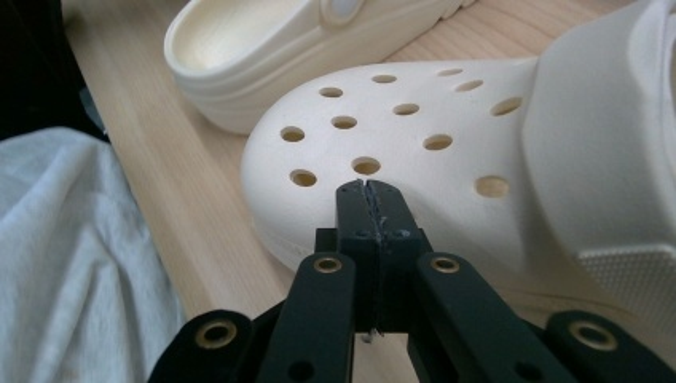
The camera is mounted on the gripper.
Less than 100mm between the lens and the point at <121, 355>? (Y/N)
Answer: N
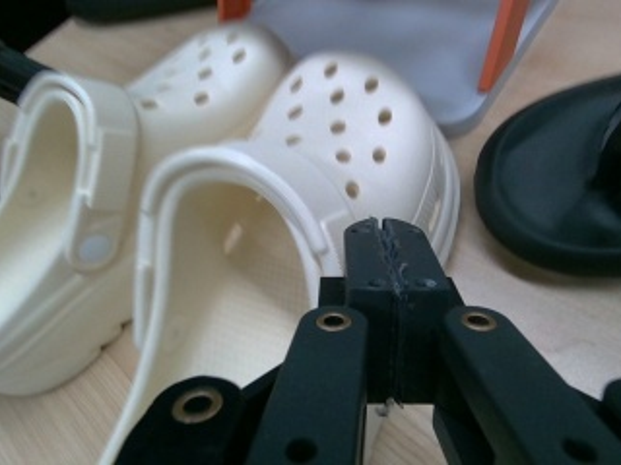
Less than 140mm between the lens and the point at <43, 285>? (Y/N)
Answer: N
